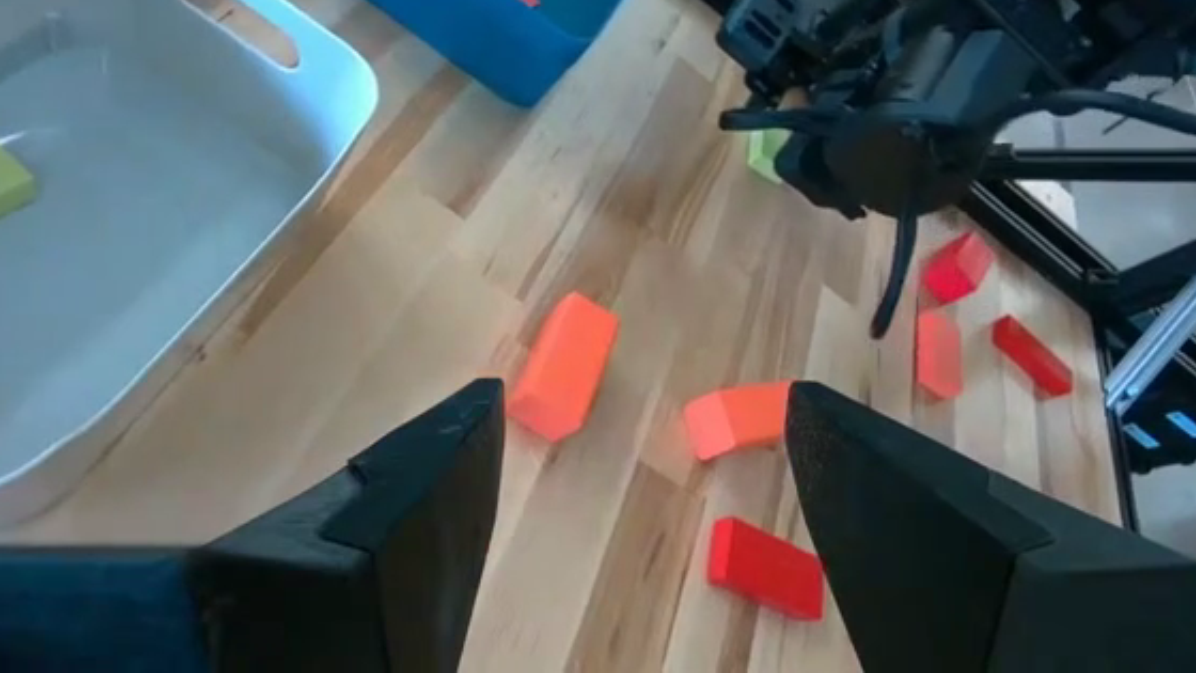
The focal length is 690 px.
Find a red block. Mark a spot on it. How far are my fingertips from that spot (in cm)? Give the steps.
Where the fingertips would meet: at (660, 416), depth ≈ 11.0 cm
Red block: at (765, 567), depth ≈ 33.4 cm
Ahead = object depth − fingertip depth = 33.4 − 11.0 = 22.4 cm
Right of the fingertips ≈ 7.2 cm
Down from the fingertips ≈ 11.3 cm
Straight-line distance = √(ahead² + right² + down²) = √(22.4² + 7.2² + 11.3²) = 26.1 cm
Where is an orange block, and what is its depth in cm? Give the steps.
Pixel: (560, 377)
Edges: (536, 431), (596, 303)
Span in pixels = √((596 − 536)² + (431 − 303)²) = 141 px
Real span ≈ 6.6 cm
Depth = focal length × real span ÷ span in pixels = 690 × 6.6 ÷ 141 = 32.3 cm
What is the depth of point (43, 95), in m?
0.277
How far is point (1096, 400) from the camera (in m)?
0.598
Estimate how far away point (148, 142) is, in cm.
29.0
